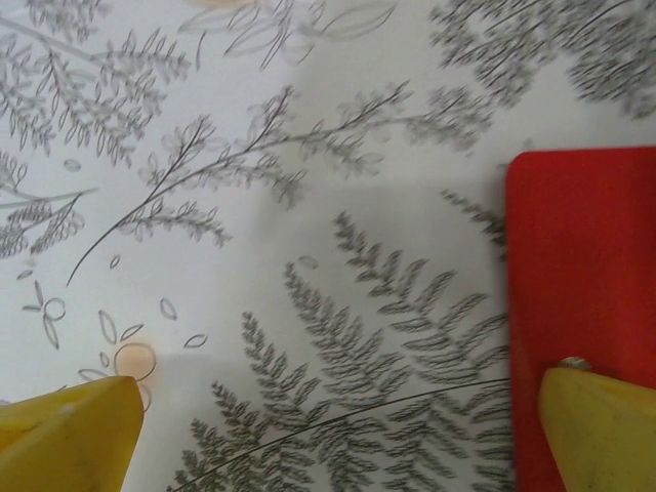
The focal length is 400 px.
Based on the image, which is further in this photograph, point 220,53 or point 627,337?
point 220,53

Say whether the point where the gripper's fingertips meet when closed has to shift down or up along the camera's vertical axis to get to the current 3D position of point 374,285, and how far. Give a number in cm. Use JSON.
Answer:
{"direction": "up", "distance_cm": 2.4}

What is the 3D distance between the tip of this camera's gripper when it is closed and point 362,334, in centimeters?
1.8

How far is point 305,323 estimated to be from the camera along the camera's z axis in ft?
0.36

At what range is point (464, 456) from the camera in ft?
0.33

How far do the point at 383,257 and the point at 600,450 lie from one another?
60 millimetres

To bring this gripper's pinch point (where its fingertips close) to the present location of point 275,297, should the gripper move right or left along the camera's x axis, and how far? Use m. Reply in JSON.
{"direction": "left", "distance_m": 0.017}

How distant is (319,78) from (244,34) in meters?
0.03

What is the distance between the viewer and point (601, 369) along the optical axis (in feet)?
0.31

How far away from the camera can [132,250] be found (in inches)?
4.61

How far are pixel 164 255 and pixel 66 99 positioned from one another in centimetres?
6.1

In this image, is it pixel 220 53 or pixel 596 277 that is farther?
pixel 220 53

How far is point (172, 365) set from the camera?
11.3 cm

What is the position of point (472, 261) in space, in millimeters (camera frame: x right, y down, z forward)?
(37, 4, 104)

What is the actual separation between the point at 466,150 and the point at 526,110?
0.062ft

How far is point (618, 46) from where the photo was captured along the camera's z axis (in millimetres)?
104

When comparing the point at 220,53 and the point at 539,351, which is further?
the point at 220,53

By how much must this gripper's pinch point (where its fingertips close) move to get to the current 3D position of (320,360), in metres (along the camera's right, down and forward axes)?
(-0.005, -0.004, 0.013)

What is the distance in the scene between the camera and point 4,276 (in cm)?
12.2

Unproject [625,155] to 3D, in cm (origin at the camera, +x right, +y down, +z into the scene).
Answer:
(7.3, -2.3, 9.8)

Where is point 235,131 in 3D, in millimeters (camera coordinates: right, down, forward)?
(-28, -33, 116)

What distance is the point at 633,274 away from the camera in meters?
0.10

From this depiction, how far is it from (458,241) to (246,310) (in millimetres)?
61

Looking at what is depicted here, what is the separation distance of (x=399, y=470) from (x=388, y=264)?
5.3 cm

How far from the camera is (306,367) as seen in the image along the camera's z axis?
10.7 cm
